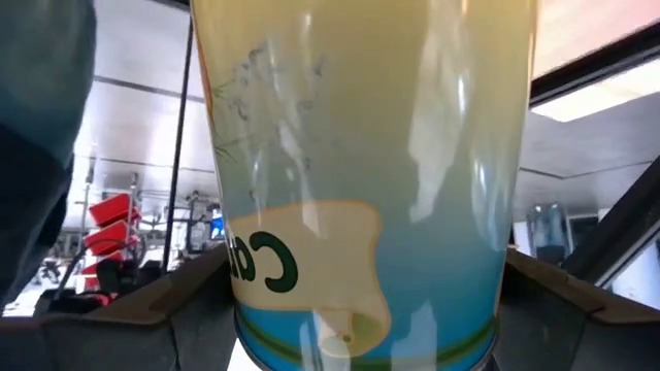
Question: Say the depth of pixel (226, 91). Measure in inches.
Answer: 2.5 inches

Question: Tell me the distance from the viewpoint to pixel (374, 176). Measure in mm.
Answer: 58 millimeters

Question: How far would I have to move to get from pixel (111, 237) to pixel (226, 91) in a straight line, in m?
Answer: 3.537 meters

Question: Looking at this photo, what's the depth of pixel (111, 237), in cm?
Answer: 299.5 centimeters

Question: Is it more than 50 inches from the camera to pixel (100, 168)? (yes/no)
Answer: Yes

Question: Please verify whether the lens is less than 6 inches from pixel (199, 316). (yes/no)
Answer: Yes

